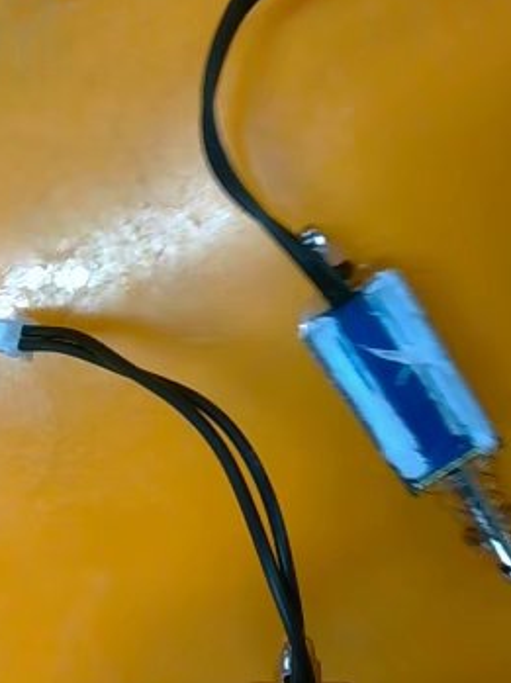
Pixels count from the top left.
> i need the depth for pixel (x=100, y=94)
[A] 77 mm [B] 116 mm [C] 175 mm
B
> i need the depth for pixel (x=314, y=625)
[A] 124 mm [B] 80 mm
A
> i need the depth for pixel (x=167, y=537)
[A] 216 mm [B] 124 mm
B
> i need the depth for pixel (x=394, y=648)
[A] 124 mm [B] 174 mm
A
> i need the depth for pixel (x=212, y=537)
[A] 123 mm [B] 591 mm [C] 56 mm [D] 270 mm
A
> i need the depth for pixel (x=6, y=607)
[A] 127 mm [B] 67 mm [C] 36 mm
A
